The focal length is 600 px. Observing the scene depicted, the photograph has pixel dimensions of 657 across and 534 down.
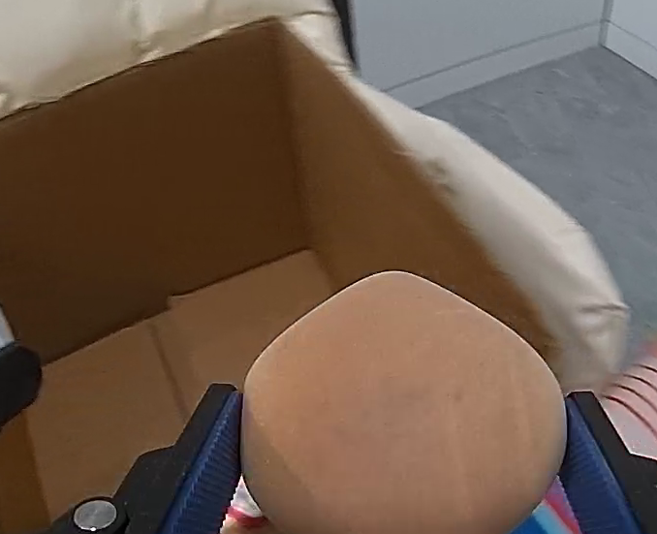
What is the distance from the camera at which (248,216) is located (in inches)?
17.94

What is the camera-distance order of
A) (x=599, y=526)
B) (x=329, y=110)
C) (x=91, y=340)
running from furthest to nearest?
(x=91, y=340)
(x=329, y=110)
(x=599, y=526)

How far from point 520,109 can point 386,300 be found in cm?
129.4

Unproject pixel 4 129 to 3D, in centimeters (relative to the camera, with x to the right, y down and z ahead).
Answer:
(-19.7, -7.9, 31.5)

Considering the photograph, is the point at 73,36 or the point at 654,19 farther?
the point at 654,19

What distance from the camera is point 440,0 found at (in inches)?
45.25

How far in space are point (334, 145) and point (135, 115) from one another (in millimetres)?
128

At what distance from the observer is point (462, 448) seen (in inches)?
3.93

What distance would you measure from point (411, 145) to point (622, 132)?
100.0 centimetres

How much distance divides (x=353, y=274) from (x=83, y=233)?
193mm

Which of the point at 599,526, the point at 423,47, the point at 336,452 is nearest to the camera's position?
the point at 599,526

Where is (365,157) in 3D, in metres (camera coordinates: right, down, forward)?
(0.019, -0.057, 0.307)

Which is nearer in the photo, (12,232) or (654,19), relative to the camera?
(12,232)

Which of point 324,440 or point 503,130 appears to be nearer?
point 324,440

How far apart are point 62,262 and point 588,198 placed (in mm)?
991

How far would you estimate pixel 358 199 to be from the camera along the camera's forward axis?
34.6cm

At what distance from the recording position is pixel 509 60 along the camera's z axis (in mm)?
1351

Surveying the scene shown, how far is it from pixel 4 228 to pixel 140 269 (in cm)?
11.6

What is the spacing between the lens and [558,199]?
1.10 meters

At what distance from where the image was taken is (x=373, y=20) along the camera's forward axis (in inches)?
44.30

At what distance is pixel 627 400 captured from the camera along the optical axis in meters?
0.34

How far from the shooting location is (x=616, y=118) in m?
1.23

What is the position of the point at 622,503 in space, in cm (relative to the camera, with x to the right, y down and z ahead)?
(4.2, 3.5, 7.4)
